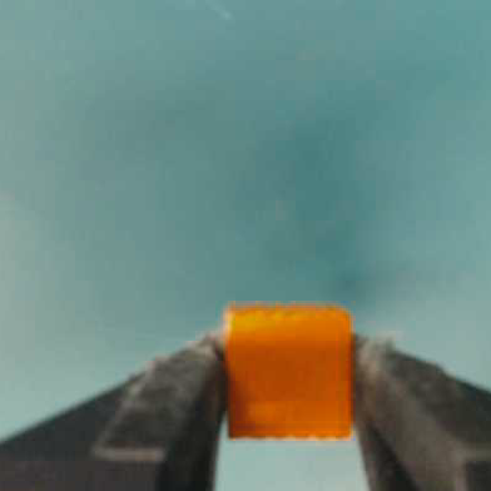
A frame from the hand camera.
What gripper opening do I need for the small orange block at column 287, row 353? approximately 0.8 inches
